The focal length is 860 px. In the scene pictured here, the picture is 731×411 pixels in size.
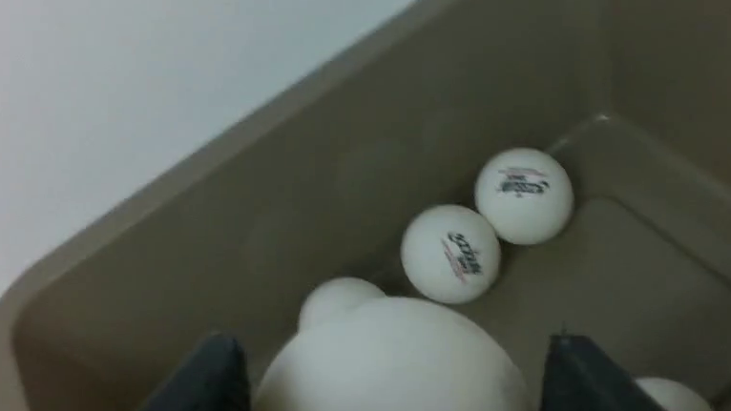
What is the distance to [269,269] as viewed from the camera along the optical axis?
34.2 centimetres

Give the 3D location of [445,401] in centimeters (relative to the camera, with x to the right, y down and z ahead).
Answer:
(1.0, 2.5, 11.1)

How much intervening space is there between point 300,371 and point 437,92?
0.793 feet

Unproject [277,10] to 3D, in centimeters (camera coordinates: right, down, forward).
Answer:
(-3.2, -7.2, 31.4)

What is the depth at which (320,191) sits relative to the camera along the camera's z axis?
33.8cm

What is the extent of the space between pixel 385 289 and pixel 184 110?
0.367 feet

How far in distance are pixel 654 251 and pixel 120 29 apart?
0.214m

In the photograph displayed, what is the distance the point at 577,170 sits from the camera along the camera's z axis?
1.220 feet

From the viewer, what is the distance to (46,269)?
1.021 ft

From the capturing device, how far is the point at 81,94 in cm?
29.4

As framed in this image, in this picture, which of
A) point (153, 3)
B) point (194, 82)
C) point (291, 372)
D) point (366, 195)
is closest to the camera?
point (291, 372)

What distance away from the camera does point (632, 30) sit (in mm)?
340

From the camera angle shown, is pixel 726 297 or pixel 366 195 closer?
pixel 726 297

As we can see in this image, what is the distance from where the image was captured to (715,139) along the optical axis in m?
0.331

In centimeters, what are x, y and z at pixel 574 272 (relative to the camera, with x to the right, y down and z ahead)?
(8.3, 2.6, 34.1)

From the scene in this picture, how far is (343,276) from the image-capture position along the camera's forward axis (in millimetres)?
360

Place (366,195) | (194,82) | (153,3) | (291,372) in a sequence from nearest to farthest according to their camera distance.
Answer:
1. (291,372)
2. (153,3)
3. (194,82)
4. (366,195)

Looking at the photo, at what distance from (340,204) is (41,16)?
0.131m

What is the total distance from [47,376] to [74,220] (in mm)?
56

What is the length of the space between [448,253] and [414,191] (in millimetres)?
41

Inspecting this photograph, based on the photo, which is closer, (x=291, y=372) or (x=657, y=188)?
(x=291, y=372)

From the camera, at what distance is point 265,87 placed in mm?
330
